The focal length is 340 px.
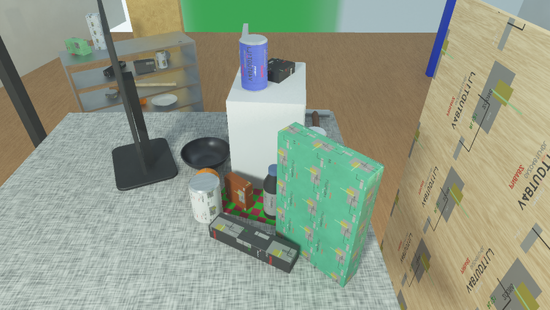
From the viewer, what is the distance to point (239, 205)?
885mm

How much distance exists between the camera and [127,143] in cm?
111.4

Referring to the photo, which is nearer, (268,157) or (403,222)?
(268,157)

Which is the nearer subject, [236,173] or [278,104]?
[278,104]

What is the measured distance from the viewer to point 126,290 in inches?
27.32

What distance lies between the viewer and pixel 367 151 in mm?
2697

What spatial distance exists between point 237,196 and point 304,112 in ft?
0.898

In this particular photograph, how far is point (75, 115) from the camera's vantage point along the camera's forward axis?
4.122 ft

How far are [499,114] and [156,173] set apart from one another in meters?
0.956

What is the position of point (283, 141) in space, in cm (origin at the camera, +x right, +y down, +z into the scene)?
(1.7, -2.6, 63.2)

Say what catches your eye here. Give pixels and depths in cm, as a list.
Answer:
- can (205, 197): 78.3 cm
- bowl (205, 152): 106.8 cm
- box (255, 242): 74.7 cm

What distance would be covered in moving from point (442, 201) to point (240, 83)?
826mm

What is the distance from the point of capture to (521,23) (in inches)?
32.11

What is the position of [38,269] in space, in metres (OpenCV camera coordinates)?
(-0.514, 0.247, 0.732)

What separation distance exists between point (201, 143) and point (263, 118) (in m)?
0.337

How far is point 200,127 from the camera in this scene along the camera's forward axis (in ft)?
3.941

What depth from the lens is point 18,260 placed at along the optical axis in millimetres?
749

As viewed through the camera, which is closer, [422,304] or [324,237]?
[324,237]
